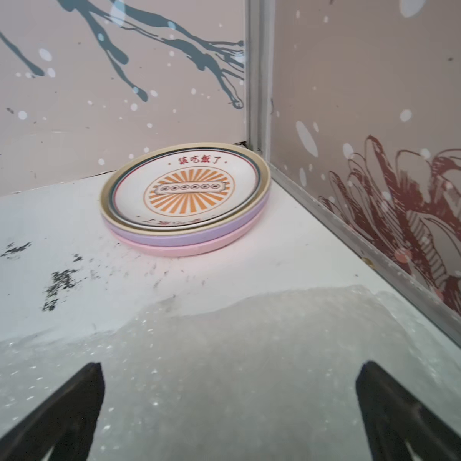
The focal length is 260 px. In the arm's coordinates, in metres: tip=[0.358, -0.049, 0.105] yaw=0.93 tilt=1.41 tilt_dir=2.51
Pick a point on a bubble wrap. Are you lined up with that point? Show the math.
Bubble wrap: at (223, 351)
Spot straight below the gripper: (240, 459)
Error right in the image ≈ -0.012 m
Error up in the image ≈ 0.060 m
Image right, in the arm's axes = (cos(yaw), sin(yaw)) = (cos(0.93), sin(0.93)) = (0.598, 0.802)
Image up, in the arm's axes = (-sin(yaw), cos(yaw)) = (-0.802, 0.598)
Move = error right × image right + error up × image up = -0.012 × (0.598, 0.802) + 0.060 × (-0.802, 0.598) = (-0.055, 0.026) m
Target = tip + move = (0.358, -0.049) + (-0.055, 0.026) = (0.303, -0.023) m
Length of the move = √((-0.055)² + 0.026²) = 0.061 m
Lined up (within 0.02 m)? 0.061 ≥ 0.02, so no
